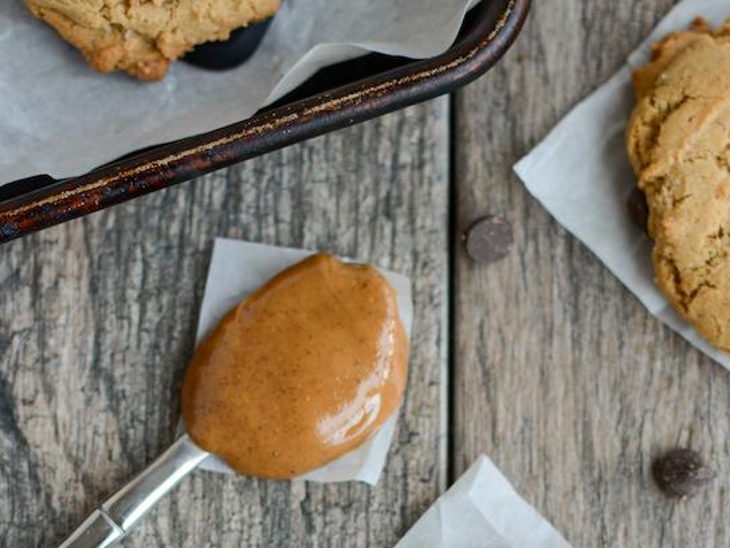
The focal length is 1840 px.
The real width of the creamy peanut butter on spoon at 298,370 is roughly four centimetres.
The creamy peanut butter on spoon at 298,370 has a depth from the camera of thirty-seven centimetres.
